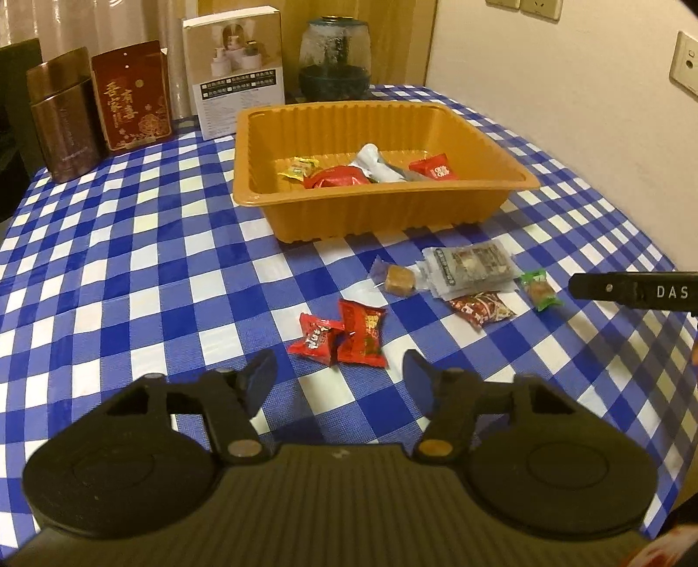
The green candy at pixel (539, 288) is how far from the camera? 9.4 in
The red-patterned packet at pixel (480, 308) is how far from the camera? 8.8 in
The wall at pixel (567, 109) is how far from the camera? 15.7 in
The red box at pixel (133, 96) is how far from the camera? 13.7 in
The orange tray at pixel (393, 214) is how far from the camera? 10.7 in
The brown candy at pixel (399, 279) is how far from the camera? 9.6 in
